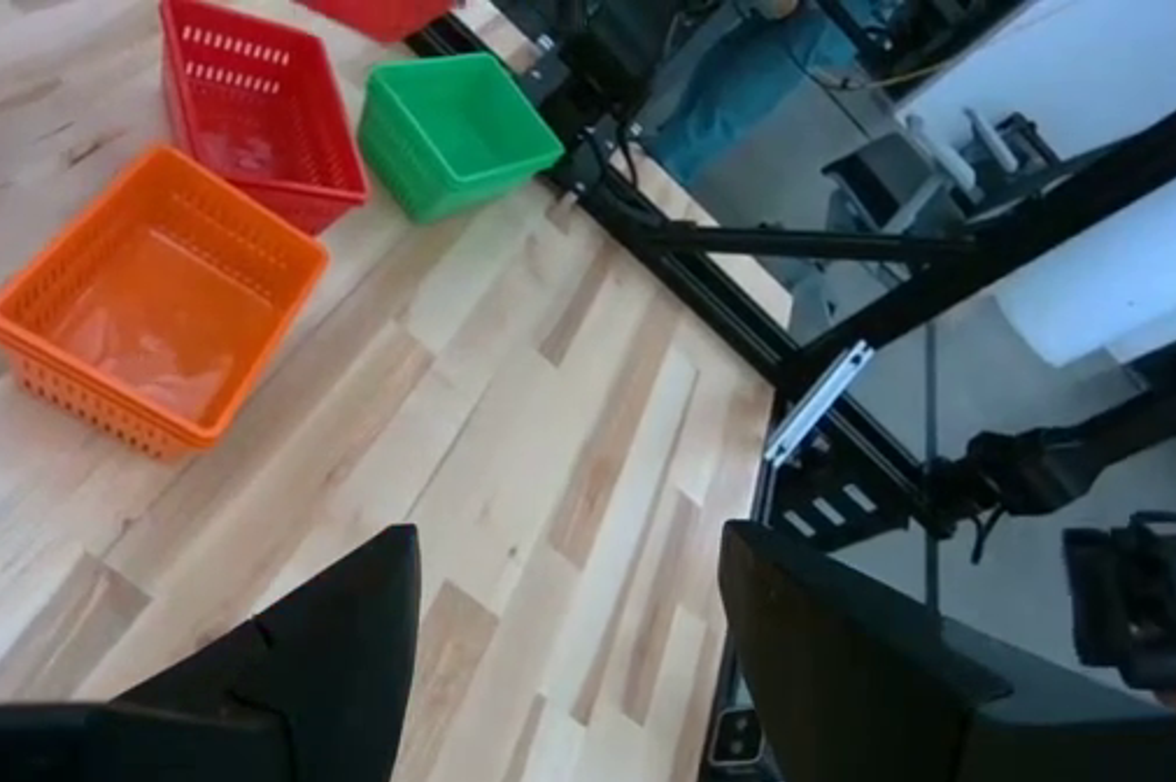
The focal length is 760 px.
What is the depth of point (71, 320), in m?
0.417
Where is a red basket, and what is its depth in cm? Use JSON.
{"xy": [257, 115], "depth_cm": 57.5}
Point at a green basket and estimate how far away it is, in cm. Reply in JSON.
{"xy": [418, 131], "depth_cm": 57.3}
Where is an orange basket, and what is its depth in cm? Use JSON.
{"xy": [145, 315], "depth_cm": 44.6}
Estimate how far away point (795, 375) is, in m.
0.835
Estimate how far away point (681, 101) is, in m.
2.244
